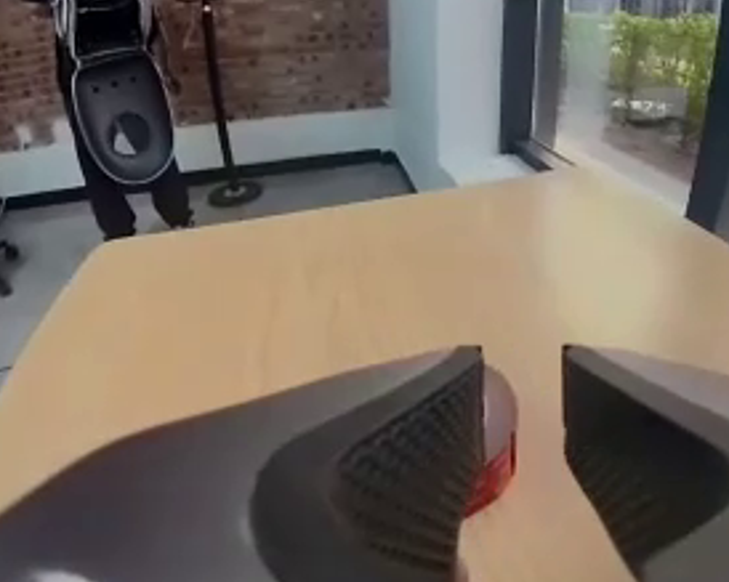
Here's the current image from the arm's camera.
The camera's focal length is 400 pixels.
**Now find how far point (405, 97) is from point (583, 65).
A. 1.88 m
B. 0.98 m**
B.

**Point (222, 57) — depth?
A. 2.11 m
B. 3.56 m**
A.

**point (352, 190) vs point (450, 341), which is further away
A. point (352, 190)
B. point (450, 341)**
A.

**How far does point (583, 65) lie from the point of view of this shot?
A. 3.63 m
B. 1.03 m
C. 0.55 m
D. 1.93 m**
B.

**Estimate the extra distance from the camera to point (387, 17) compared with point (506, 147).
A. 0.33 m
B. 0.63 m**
B.

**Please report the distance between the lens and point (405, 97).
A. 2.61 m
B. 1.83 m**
B.

